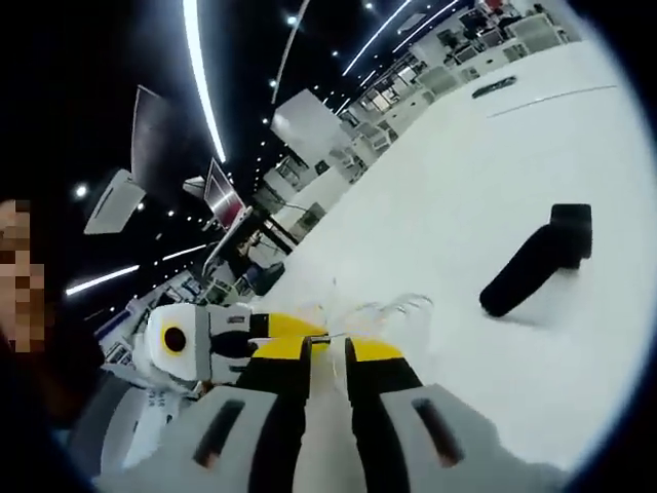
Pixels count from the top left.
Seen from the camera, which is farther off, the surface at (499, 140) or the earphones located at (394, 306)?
surface at (499, 140)
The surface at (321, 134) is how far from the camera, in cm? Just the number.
435.3
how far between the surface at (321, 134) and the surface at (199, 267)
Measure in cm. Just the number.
474.3
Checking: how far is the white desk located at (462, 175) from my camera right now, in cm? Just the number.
21.3
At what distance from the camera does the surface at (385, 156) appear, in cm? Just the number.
60.6
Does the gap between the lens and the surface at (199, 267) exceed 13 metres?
no
